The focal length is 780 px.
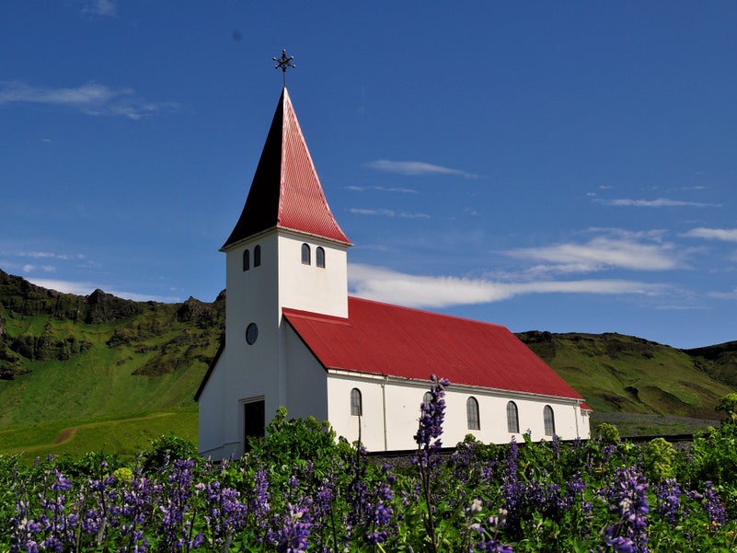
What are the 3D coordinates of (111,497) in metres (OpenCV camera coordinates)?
(-2.11, 1.82, 6.43)

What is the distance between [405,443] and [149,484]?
26.2 meters

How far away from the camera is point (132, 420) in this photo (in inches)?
2253

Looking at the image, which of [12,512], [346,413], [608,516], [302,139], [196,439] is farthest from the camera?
[196,439]

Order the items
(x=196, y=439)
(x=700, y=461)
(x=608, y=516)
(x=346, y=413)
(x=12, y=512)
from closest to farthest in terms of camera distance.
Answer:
(x=608, y=516), (x=12, y=512), (x=700, y=461), (x=346, y=413), (x=196, y=439)

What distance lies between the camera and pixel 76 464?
21.7 meters

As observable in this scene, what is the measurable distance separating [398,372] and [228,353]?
24.4 feet

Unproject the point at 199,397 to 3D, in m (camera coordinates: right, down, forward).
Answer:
(-7.67, 5.50, 35.47)

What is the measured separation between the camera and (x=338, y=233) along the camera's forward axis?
3455 cm

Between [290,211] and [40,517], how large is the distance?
27.8 metres

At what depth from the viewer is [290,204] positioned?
33.5 meters

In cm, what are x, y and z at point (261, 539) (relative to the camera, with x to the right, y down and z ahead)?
(-74, 182, 543)

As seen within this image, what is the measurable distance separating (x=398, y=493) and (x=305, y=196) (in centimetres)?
2772

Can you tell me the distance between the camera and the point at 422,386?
108 feet

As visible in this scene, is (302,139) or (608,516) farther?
(302,139)

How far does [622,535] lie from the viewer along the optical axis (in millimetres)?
3537

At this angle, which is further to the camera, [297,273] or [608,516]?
[297,273]

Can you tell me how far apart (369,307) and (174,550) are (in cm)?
3292

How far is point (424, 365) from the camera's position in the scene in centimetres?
3462

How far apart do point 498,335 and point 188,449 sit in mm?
25247

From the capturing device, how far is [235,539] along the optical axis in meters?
5.49

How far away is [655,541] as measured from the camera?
5.40 meters
